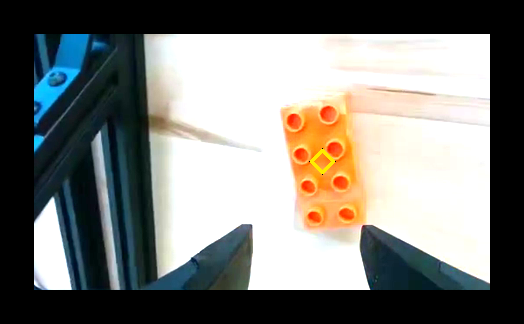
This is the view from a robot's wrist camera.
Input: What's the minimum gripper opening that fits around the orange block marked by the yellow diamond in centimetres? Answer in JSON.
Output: {"value_cm": 3.1}
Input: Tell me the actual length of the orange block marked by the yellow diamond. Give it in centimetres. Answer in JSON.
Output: {"value_cm": 6.3}
